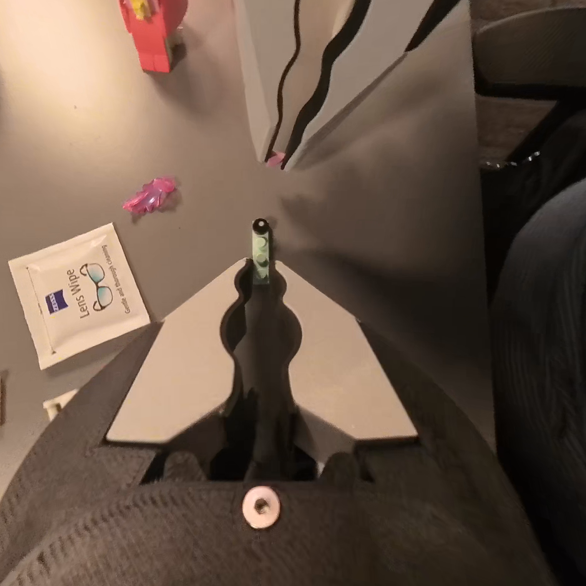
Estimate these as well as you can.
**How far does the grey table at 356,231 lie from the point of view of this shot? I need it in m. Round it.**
0.17 metres.

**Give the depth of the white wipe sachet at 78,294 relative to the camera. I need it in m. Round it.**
0.14 metres.

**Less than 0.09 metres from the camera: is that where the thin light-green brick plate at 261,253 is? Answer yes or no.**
No.

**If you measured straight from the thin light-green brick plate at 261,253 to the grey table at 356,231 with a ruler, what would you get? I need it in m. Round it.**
0.05 metres.

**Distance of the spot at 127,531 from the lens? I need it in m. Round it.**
0.04 metres.

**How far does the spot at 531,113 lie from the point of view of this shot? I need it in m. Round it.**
1.07 metres.

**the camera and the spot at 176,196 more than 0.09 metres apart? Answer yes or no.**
Yes.

